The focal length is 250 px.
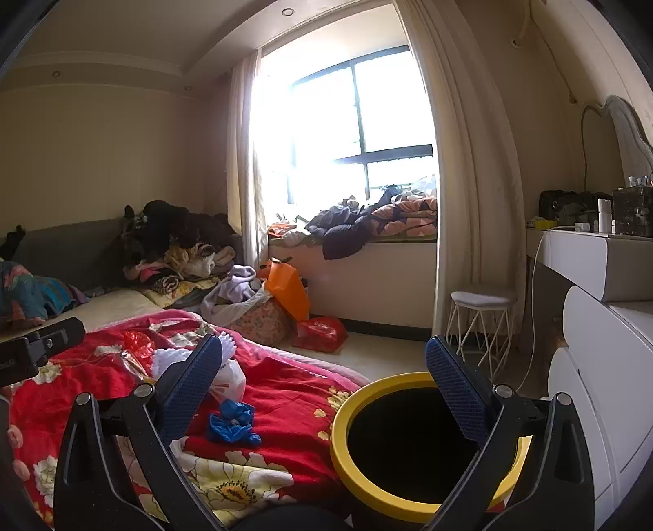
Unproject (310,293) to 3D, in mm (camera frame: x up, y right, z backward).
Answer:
(-198, -107, -1901)

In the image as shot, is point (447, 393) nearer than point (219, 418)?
Yes

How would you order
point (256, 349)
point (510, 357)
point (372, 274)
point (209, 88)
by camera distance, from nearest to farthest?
point (256, 349) < point (510, 357) < point (372, 274) < point (209, 88)

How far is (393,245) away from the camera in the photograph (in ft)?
4.945

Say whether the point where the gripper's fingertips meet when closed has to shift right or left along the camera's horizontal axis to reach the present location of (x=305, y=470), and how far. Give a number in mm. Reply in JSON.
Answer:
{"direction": "left", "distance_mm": 25}

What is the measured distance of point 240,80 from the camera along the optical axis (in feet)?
5.887

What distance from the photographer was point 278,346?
63.36 inches

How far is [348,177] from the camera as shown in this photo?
2350mm

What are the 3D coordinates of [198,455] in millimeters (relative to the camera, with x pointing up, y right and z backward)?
(-234, -159, -217)

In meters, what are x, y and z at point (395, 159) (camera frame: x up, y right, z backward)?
(0.989, 0.649, -2.087)

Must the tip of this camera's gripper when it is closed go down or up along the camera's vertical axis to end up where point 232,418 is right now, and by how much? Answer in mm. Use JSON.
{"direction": "down", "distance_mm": 166}

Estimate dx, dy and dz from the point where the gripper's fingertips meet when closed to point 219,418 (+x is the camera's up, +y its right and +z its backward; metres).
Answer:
(-0.168, -0.144, -0.144)

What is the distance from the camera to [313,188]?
2564mm

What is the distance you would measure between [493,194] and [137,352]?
4.885 ft

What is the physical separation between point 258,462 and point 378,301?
147.3 centimetres

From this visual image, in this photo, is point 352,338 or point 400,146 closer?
point 352,338

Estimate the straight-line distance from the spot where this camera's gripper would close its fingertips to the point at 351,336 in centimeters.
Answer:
165.0

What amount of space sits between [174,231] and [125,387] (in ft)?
5.164

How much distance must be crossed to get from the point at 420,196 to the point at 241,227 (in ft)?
4.629

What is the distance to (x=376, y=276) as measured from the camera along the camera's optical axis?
1.604m

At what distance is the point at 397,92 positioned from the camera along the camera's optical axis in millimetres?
1928

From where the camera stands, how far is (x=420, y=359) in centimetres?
130.5

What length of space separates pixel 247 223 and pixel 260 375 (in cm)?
168.3

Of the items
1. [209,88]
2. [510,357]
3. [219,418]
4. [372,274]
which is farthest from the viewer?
[209,88]

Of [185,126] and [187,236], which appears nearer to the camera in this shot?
[187,236]

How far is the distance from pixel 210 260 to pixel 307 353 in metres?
1.002

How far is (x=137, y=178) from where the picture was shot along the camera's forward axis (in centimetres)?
189.1
